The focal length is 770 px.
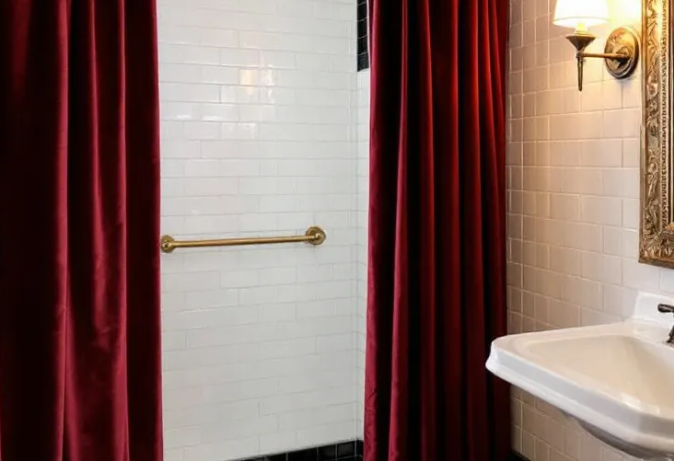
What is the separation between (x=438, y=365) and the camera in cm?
238

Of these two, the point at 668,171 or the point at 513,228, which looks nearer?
the point at 668,171

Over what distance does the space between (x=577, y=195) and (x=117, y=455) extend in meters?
1.45

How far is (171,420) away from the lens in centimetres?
294

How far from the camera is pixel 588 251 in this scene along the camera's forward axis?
2189 mm

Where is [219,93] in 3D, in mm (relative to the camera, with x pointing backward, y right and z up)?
(-2932, -443, 521)

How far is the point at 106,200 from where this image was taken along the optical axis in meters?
2.06

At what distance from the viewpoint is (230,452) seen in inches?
119

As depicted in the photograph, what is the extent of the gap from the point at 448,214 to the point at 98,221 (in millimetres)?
996

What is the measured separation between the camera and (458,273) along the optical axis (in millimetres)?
2347

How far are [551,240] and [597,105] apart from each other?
453 millimetres

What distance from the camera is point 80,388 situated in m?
2.08

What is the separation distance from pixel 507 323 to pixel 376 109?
2.85 feet

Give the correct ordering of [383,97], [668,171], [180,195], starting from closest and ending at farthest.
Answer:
[668,171] → [383,97] → [180,195]

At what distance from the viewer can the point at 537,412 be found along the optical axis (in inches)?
96.0

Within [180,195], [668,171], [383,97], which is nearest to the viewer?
[668,171]

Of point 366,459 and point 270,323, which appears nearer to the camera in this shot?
point 366,459

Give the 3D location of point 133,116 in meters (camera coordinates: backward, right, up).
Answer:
(-2.11, -0.54, 0.31)

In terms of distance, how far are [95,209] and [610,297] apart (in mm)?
1404

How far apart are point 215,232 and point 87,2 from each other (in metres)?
1.15

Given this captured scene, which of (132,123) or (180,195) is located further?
(180,195)

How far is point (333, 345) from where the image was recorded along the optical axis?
318 cm

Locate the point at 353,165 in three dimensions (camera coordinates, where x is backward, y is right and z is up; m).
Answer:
(-3.16, 0.07, 0.27)
